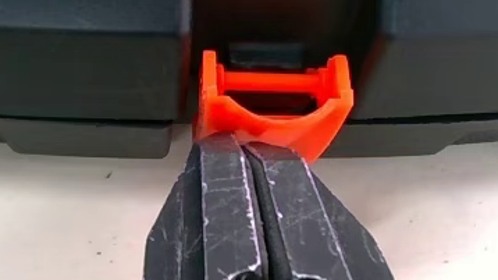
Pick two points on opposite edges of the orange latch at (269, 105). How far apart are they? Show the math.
Physical span ≈ 2.7 cm
Edges: (200, 103), (351, 108)
Span in pixels = √((351 - 200)² + (108 - 103)²) = 151 px
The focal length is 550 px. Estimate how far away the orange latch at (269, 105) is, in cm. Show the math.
Distance = focal length × physical span / span in pixels = 550 × 2.7 / 151 = 9.8 cm
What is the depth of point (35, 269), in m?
0.131
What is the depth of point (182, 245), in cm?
6.9
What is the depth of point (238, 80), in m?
0.104
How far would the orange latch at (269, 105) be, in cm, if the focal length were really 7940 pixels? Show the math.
Distance = focal length × physical span / span in pixels = 7940 × 2.7 / 151 = 142.0 cm
